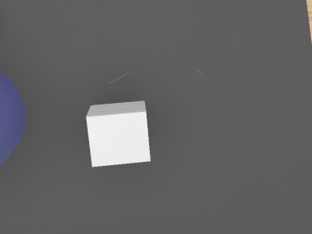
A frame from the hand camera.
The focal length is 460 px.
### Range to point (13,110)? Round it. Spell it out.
twenty-six centimetres

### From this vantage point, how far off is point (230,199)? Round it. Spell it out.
thirty-one centimetres

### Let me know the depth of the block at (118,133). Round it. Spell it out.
twenty-six centimetres

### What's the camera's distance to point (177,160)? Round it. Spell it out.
thirty centimetres

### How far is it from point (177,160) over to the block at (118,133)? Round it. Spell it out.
six centimetres

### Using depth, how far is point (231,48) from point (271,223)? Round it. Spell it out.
twelve centimetres

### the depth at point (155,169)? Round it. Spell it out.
thirty centimetres

